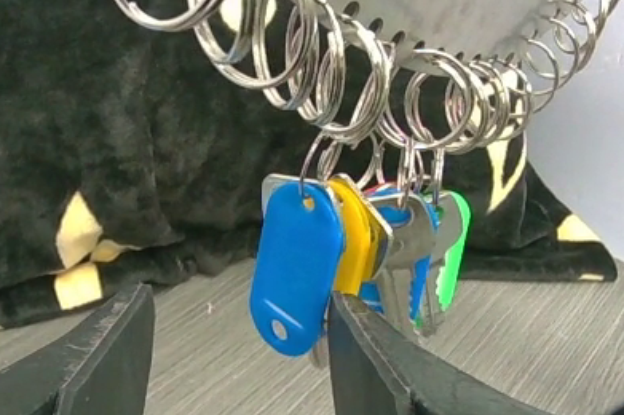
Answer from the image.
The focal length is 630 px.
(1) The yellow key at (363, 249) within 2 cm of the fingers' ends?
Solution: No
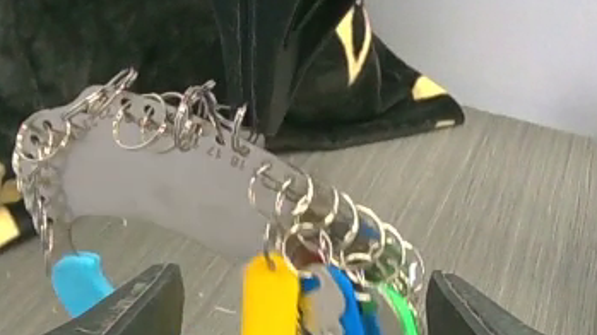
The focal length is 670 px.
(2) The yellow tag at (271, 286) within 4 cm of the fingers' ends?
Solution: No
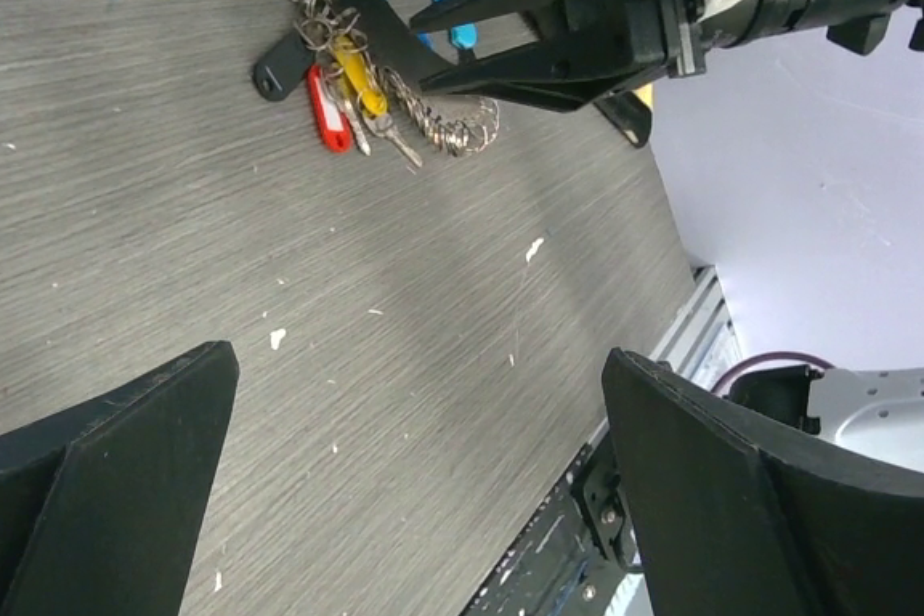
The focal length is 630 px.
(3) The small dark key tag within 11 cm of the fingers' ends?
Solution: No
